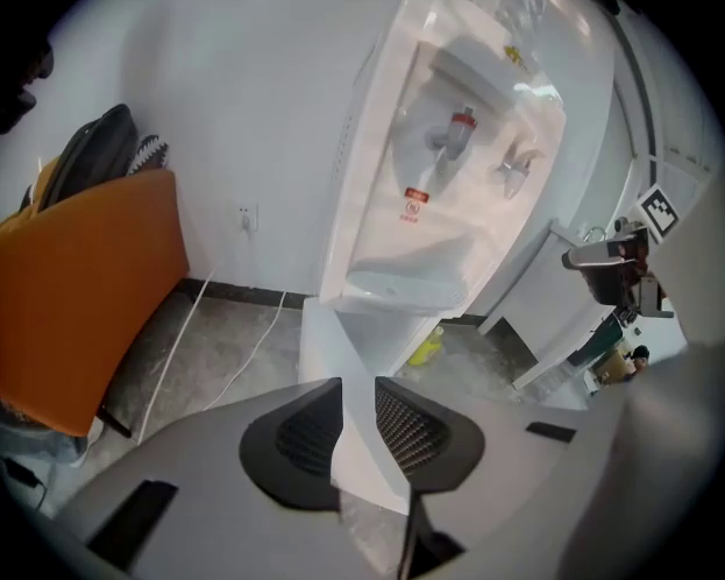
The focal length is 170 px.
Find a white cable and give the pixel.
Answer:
[176, 344]

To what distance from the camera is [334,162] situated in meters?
0.440

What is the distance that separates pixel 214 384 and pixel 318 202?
664 mm

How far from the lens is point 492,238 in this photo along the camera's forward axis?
10.01 inches

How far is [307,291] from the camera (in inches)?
28.50

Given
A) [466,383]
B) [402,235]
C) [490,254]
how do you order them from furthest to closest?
1. [466,383]
2. [490,254]
3. [402,235]

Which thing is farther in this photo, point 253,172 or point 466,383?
point 466,383

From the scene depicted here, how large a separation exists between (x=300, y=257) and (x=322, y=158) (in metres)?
0.341

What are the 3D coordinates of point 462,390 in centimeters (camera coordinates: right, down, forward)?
(46.4, 46.7, 68.2)

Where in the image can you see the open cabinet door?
(329, 351)

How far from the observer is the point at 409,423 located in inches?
2.93

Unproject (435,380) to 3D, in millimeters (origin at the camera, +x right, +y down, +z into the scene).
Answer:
(323, 397, 689)

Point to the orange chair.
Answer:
(84,298)

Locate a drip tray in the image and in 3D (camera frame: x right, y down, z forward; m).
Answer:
[404, 281], at (0.066, -0.014, 0.270)

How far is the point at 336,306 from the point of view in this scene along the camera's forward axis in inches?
10.09

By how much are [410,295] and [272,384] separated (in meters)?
0.522

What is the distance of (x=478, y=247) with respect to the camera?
0.264 metres

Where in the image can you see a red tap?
(461, 125)

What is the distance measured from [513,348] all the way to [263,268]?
169.7 centimetres

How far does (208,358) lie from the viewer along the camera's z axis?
0.460 m

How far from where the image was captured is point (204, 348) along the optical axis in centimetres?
47.4

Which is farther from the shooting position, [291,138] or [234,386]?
[234,386]
